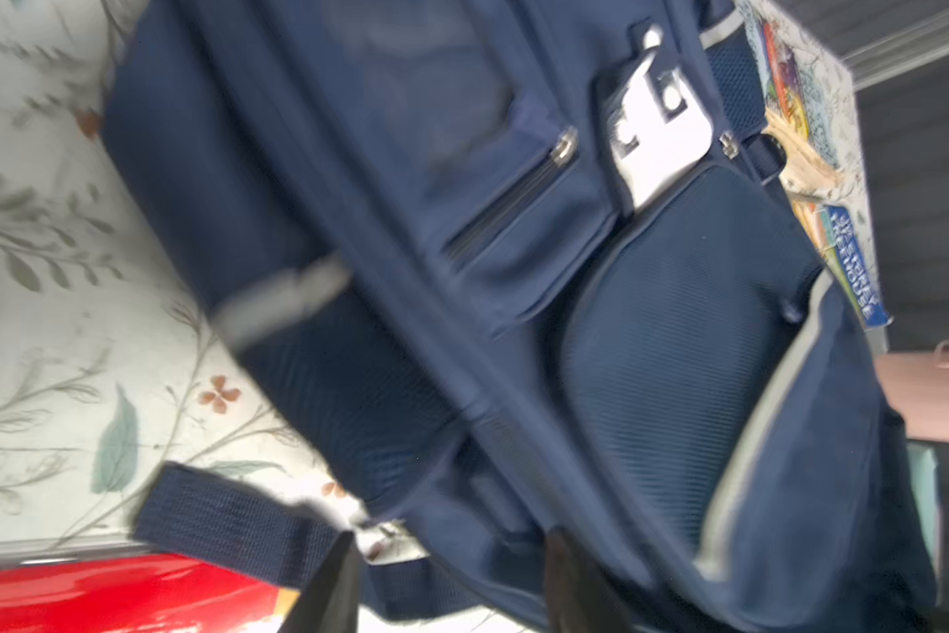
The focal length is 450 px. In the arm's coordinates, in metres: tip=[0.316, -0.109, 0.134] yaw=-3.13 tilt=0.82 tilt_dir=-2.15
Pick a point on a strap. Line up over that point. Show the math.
Strap: at (205, 518)
Where the gripper would land: (303, 471)
Error right in the image ≈ -0.036 m
Error up in the image ≈ -0.012 m
Image right, in the arm's axes = (cos(yaw), sin(yaw)) = (cos(-3.13), sin(-3.13)) = (-1.000, -0.012)
Image up, in the arm's axes = (-sin(yaw), cos(yaw)) = (0.012, -1.000)
Move = error right × image right + error up × image up = -0.036 × (-1.000, -0.012) + (-0.012) × (0.012, -1.000) = (0.036, 0.012) m
New position = tip + move = (0.316, -0.109) + (0.036, 0.012) = (0.352, -0.097) m
Distance to move = √(0.036² + 0.012²) = 0.038 m
Lined up before the move (within 0.02 m)? 0.038 ≥ 0.02, so no
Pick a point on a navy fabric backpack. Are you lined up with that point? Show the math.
Navy fabric backpack: at (540, 350)
Where the gripper would land: (303, 471)
Error right in the image ≈ 0.060 m
Error up in the image ≈ 0.045 m
Image right, in the arm's axes = (cos(yaw), sin(yaw)) = (cos(-3.13), sin(-3.13)) = (-1.000, -0.012)
Image up, in the arm's axes = (-sin(yaw), cos(yaw)) = (0.012, -1.000)
Move = error right × image right + error up × image up = 0.060 × (-1.000, -0.012) + 0.045 × (0.012, -1.000) = (-0.059, -0.046) m
New position = tip + move = (0.316, -0.109) + (-0.059, -0.046) = (0.257, -0.155) m
Distance to move = √((-0.059)² + (-0.046)²) = 0.075 m
Lined up (within 0.02 m)? 0.075 ≥ 0.02, so no
